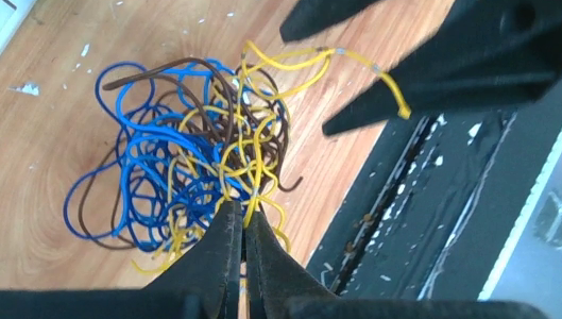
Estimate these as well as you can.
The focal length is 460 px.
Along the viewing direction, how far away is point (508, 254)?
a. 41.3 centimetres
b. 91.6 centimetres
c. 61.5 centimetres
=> a
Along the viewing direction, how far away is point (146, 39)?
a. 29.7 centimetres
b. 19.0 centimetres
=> a
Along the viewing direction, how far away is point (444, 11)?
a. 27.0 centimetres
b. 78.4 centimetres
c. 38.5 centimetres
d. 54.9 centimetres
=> c
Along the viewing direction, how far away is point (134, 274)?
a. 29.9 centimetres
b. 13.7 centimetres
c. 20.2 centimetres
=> a
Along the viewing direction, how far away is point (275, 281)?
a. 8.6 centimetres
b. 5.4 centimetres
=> a
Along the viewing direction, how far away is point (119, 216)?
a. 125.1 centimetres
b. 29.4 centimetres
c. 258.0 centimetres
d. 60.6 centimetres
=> b
